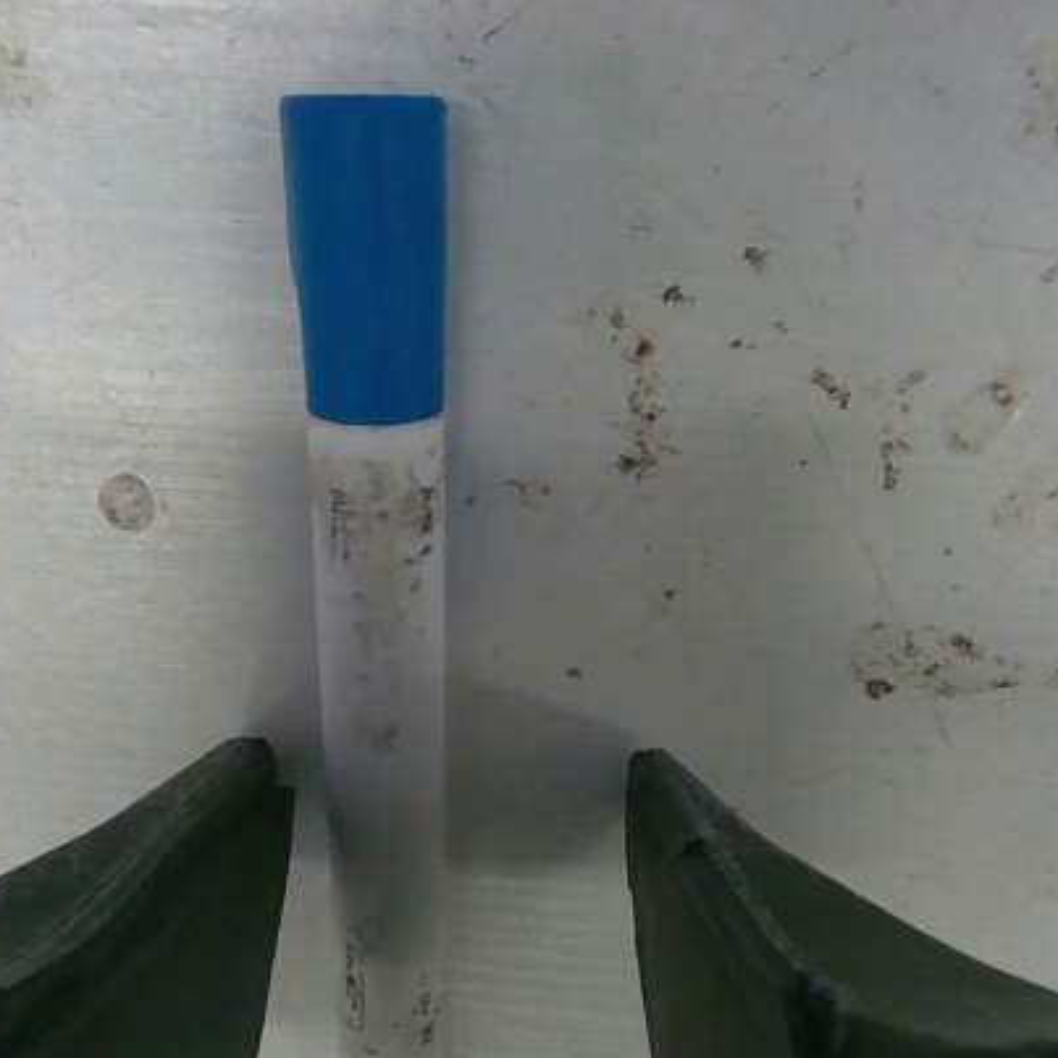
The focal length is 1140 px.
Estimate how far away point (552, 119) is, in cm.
11.6
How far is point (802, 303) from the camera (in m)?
0.124
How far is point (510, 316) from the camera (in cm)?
12.5
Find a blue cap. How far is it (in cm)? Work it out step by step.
Position in the image: (366, 143)
Edges: (363, 95), (363, 423)
Size in the image = 423 - 95 = 328 px
Actual size ~ 3.1 cm
Depth = focal length * actual size / size in the image = 1140 * 3.1 / 328 = 10.8 cm
